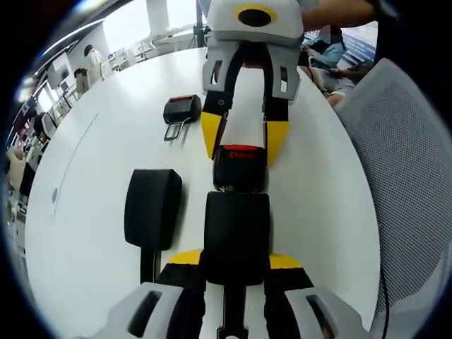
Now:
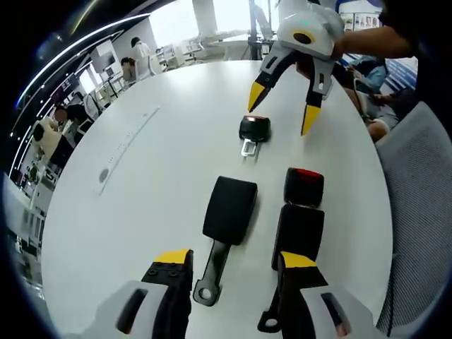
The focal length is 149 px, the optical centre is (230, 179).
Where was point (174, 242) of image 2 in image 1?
[111, 254]
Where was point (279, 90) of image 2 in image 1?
hidden
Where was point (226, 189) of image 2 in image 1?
[140, 184]
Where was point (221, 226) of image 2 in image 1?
[139, 230]
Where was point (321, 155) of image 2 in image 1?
hidden
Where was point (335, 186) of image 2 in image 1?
[288, 156]
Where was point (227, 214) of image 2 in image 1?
[143, 214]
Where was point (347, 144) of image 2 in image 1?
[299, 109]
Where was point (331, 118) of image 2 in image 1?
hidden
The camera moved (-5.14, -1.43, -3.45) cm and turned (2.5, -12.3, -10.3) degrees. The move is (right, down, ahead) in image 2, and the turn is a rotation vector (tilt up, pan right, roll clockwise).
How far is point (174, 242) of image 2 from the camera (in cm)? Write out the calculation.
Match in image 1: (111, 254)
Lens distortion: too large to triangulate
Depth by eye ≈ 17.6 cm
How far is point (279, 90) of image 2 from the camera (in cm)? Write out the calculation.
Match in image 1: hidden, so can't triangulate
Depth by eye ≈ 32.5 cm
